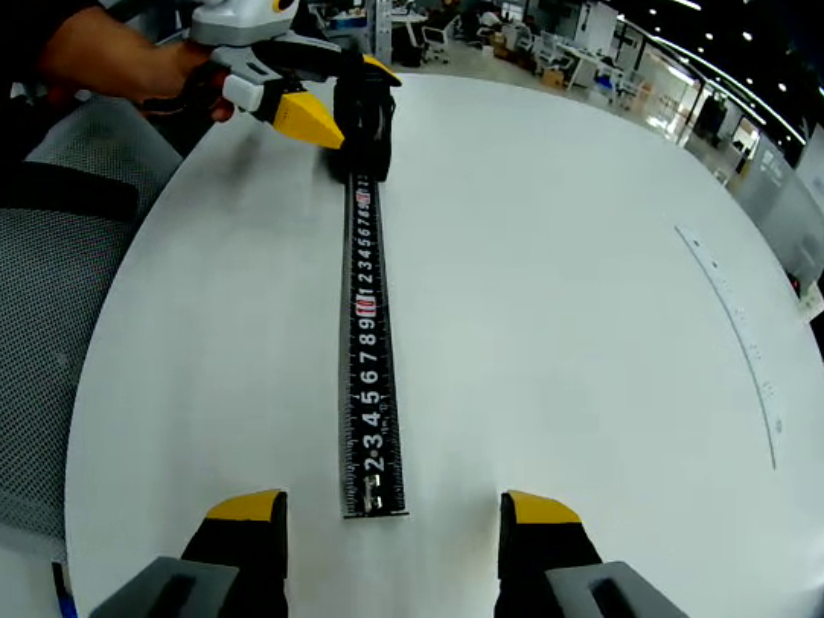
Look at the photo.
Check whether the width of the tape measure is under 2 inches.
Yes.
Please tell me the depth of the tape measure as seen from the camera. In inches, please. No need to be exact.
6 inches.
